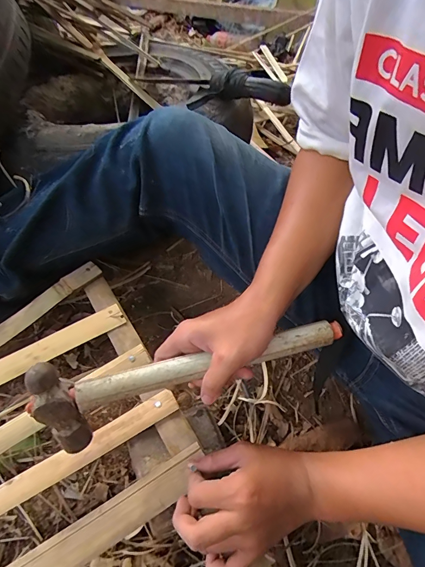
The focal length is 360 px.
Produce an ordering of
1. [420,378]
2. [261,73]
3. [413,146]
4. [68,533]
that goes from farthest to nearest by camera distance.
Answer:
[261,73]
[68,533]
[420,378]
[413,146]

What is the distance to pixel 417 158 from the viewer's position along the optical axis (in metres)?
0.236

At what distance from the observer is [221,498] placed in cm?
29.7

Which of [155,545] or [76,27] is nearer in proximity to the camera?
[155,545]

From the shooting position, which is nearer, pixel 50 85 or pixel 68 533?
pixel 68 533

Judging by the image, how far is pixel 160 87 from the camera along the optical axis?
83.8cm

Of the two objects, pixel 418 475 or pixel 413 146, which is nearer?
pixel 413 146

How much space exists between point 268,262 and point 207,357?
0.110 m

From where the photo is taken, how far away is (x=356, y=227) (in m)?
0.339

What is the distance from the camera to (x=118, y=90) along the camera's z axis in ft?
2.874

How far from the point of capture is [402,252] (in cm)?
28.4

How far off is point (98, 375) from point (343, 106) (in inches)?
14.92

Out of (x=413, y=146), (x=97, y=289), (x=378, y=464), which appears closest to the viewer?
(x=413, y=146)

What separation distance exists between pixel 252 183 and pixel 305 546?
1.356 feet

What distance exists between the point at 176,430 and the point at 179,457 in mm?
30

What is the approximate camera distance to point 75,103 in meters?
0.824

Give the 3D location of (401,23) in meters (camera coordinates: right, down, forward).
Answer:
(0.110, -0.152, 0.207)

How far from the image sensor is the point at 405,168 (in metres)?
0.250

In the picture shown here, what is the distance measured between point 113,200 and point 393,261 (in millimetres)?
345

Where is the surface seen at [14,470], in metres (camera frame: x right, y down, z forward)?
(-0.228, 0.215, 0.409)

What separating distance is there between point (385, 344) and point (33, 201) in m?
0.463

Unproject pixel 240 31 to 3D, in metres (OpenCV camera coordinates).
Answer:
(0.122, -1.099, 1.554)

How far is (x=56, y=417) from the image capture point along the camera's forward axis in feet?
1.029
